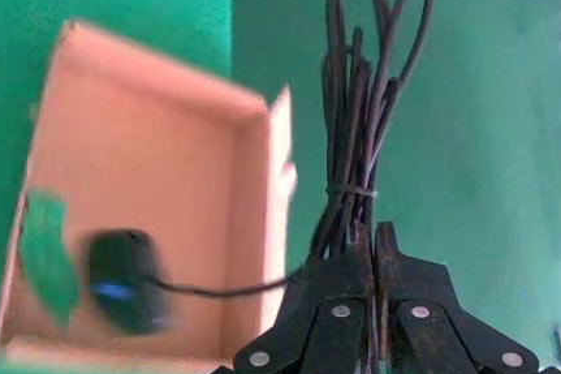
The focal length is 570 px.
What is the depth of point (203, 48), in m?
0.508
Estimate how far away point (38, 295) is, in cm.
37.0
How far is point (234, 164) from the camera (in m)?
0.496
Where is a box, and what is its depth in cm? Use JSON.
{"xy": [158, 158], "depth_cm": 45.1}
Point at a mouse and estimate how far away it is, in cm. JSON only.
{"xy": [124, 271], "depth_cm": 40.5}
